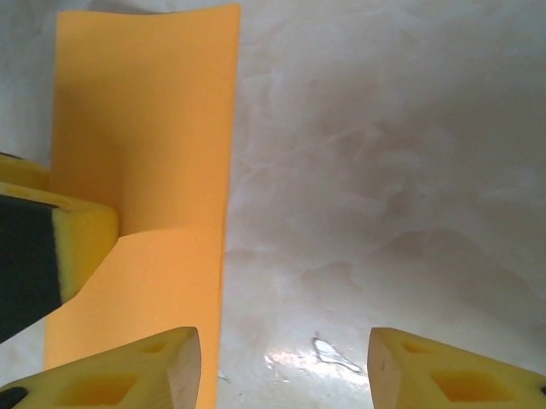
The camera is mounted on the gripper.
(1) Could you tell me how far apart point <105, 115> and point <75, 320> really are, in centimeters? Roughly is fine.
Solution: Best guess: 10 cm.
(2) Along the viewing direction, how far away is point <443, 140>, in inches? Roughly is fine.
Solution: It's roughly 4 in from the lens.
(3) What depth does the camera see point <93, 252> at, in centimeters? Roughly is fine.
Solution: It's 15 cm away.
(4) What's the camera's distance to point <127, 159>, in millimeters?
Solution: Estimated at 175 mm.
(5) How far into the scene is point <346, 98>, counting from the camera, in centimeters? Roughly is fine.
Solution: I'd say 12 cm.
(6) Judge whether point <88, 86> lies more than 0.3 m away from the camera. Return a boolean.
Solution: false
